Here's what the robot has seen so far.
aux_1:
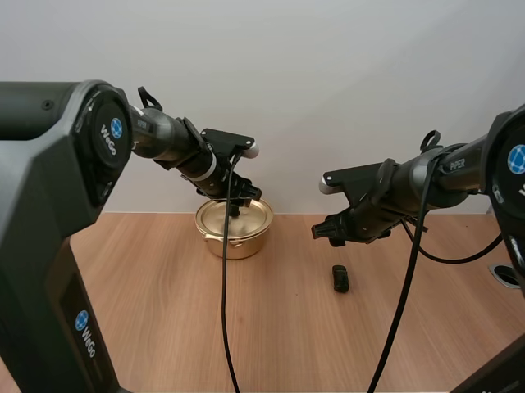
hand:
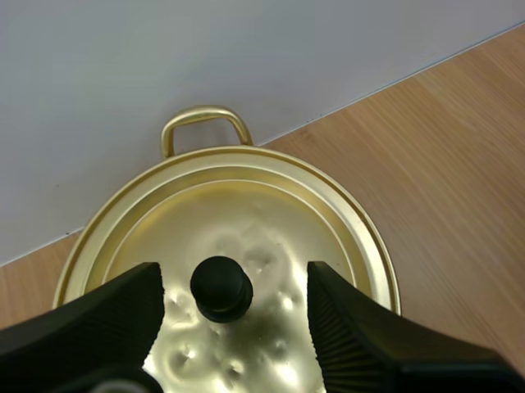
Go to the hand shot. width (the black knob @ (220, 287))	24 mm
